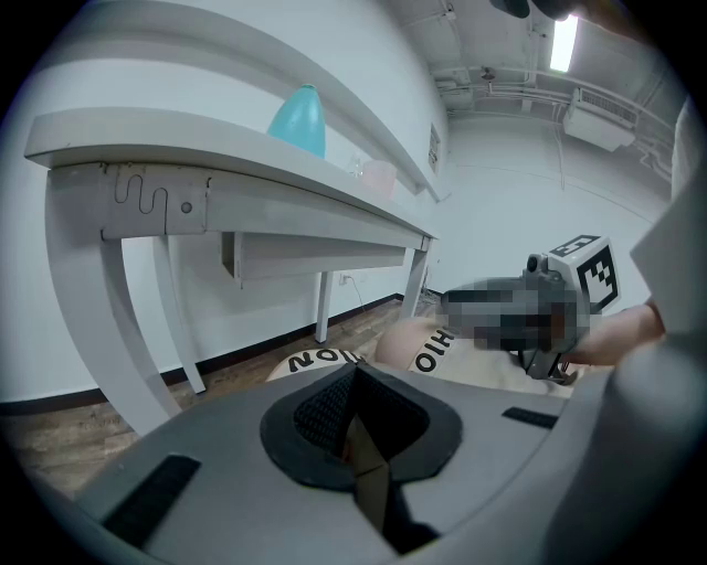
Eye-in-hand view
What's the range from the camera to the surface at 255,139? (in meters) Approximately 0.08 meters.
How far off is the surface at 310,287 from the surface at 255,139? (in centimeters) About 96 centimeters, straight-line.
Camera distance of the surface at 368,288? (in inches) Estimated at 62 inches.
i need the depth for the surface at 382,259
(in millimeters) 452 millimeters, roughly.
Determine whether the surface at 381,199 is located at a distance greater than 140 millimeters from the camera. yes
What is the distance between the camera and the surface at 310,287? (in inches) Close to 40 inches.
